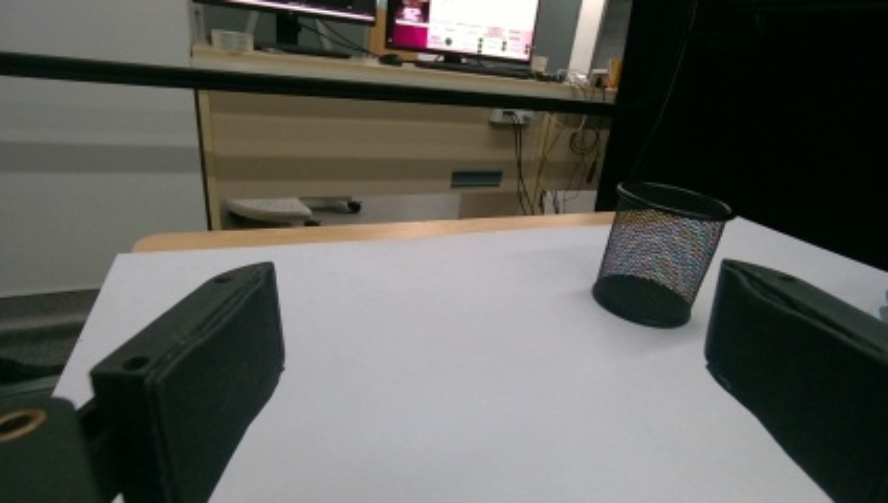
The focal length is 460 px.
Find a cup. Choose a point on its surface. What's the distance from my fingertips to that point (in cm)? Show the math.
Where the fingertips would meet: pixel (483, 281), depth ≈ 11.4 cm
Cup: pixel (664, 237), depth ≈ 34.2 cm
Forward = object depth − fingertip depth = 34.2 − 11.4 = 22.8 cm
Right of the fingertips ≈ 15.6 cm
Down from the fingertips ≈ -1.8 cm
Total distance = √(forward² + right² + down²) = √(22.8² + 15.6² + (-1.8)²) = 27.7 cm
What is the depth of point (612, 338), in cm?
34.2
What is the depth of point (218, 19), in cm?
176.7
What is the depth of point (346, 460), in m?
0.216
